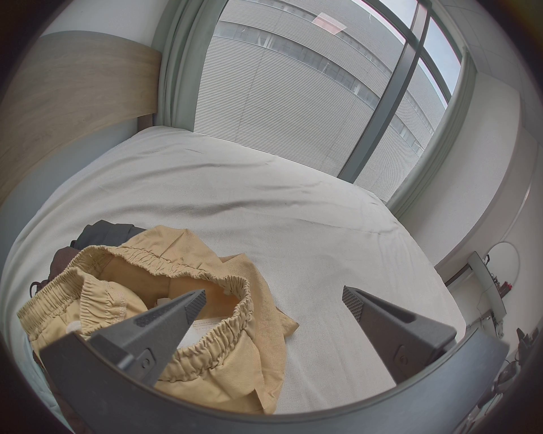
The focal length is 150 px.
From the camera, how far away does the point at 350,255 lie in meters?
0.418

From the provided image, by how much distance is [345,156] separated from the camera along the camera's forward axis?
1.217 m

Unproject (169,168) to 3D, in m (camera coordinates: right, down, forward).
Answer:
(-0.335, -0.162, 0.409)

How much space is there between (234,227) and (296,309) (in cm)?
22.0

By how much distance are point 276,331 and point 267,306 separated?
0.037 meters

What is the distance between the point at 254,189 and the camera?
500 millimetres

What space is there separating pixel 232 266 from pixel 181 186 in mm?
296

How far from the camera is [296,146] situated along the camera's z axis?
1093 mm

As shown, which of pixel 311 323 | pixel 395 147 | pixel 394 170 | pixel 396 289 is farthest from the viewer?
pixel 394 170

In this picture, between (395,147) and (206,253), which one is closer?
(206,253)

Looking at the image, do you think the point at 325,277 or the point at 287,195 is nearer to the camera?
the point at 325,277

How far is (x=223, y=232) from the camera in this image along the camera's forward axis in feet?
1.031

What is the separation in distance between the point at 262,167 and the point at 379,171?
1.287m

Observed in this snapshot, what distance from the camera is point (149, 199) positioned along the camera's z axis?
29.2 centimetres

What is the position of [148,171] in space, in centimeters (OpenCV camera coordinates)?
(-38.2, -14.3, 35.9)

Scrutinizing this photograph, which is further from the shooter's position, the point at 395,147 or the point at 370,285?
the point at 395,147

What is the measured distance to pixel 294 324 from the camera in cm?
19.3

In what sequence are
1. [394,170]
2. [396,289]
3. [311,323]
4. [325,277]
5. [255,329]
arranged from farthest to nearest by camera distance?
[394,170]
[396,289]
[325,277]
[311,323]
[255,329]

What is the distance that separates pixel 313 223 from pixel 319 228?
1.10 inches

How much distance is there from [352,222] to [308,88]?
96.5cm

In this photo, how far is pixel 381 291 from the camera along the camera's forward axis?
13.44 inches

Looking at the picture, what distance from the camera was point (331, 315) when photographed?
0.832 ft

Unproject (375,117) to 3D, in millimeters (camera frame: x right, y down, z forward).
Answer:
(904, -870, 949)
